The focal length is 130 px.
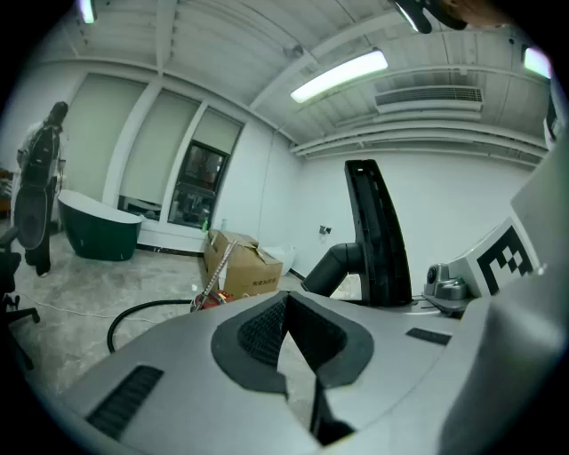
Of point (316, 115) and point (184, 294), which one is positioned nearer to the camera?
point (184, 294)

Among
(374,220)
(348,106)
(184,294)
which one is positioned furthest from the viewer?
(348,106)

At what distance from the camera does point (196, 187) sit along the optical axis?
197.8 cm

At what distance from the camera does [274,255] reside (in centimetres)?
211.2

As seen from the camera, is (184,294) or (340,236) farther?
(340,236)

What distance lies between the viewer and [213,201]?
220.5cm

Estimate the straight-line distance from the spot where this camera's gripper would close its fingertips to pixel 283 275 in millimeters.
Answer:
2359

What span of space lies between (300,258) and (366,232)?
7.878 ft

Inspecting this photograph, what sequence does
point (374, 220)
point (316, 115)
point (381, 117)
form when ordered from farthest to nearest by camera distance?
1. point (316, 115)
2. point (381, 117)
3. point (374, 220)

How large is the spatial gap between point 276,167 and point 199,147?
4.792 feet

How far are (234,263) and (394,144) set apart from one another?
8.957 ft

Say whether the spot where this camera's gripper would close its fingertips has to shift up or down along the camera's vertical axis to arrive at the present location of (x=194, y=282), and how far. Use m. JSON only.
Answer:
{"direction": "down", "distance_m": 0.631}

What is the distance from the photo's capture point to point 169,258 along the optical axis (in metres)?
1.58

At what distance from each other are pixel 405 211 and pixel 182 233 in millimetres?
3216

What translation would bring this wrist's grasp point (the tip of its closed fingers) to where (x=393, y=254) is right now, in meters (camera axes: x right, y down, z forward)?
(0.098, -0.024, 0.001)

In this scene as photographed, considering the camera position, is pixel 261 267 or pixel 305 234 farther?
pixel 305 234

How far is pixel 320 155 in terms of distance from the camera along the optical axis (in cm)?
259.7

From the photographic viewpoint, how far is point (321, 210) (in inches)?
92.60

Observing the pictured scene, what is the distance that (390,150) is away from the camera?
1619 millimetres

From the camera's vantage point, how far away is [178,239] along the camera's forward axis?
1760 millimetres

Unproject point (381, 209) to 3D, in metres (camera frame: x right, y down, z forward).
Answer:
(0.109, -0.018, 0.134)

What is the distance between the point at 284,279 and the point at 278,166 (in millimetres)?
2182

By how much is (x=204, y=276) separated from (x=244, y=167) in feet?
6.12

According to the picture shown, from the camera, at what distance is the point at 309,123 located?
2.10 metres

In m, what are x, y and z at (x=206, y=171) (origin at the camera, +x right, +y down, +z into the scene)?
(-1.377, -0.921, 2.030)

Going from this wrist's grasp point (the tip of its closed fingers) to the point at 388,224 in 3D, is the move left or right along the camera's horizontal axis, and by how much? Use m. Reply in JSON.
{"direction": "right", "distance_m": 0.102}

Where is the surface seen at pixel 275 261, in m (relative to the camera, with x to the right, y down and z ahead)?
(-0.147, 0.477, 1.702)
